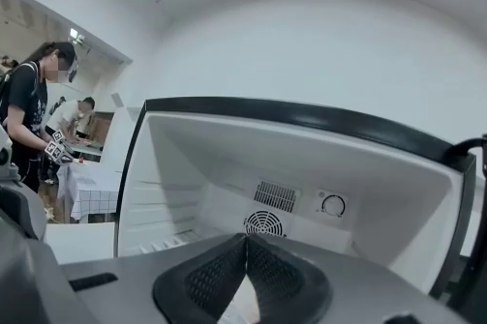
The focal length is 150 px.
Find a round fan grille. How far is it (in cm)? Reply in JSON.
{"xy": [265, 223], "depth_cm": 30.4}
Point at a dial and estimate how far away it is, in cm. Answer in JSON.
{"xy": [333, 205], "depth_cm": 26.0}
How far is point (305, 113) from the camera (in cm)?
10.6
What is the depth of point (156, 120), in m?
0.202
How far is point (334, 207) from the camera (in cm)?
25.8
